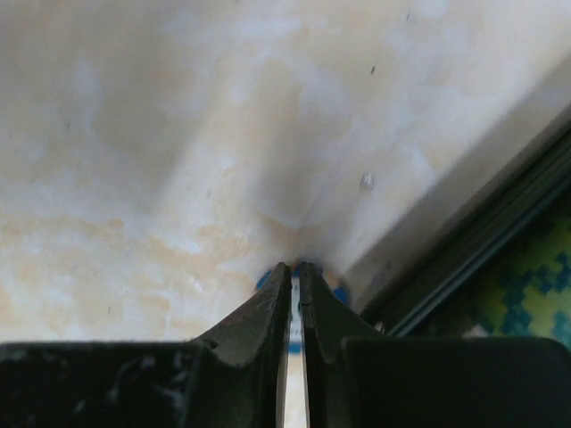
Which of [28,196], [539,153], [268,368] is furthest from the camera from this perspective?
[28,196]

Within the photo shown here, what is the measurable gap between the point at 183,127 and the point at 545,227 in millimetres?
132

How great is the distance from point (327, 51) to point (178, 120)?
2.44 inches

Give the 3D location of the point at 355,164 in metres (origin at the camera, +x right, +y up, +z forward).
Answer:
(0.027, 0.019, 0.149)

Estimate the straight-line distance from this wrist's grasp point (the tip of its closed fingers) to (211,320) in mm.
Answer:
45

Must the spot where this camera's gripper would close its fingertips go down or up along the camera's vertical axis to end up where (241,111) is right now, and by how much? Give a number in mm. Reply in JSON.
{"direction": "up", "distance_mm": 60}

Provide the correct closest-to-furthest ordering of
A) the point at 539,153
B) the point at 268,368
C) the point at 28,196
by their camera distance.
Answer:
1. the point at 268,368
2. the point at 539,153
3. the point at 28,196

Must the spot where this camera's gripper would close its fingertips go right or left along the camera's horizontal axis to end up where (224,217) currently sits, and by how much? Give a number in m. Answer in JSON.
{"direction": "left", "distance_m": 0.029}

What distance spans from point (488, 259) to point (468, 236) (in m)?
0.012

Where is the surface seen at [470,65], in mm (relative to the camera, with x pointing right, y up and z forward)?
(69, 55, 140)

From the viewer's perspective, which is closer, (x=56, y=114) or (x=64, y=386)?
(x=64, y=386)

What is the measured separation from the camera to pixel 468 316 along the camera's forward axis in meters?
0.119

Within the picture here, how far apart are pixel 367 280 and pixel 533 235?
0.207ft

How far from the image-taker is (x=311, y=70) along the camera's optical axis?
0.144 m

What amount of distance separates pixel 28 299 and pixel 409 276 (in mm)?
157

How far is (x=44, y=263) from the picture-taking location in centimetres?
16.3

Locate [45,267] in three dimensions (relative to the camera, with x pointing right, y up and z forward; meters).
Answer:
(-0.099, -0.022, 0.164)

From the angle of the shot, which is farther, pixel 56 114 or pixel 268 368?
pixel 56 114

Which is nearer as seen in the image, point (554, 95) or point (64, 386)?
point (64, 386)

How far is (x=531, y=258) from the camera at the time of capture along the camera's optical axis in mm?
115

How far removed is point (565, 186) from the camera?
0.116 m

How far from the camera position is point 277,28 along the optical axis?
14.2cm

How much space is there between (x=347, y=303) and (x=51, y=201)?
0.415 feet

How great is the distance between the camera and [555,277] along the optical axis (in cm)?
10.8

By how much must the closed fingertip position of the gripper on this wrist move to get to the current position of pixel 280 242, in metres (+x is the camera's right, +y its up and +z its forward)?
(-0.006, 0.010, 0.007)

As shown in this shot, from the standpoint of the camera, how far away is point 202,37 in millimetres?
144

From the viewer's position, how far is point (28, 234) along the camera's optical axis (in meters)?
0.161
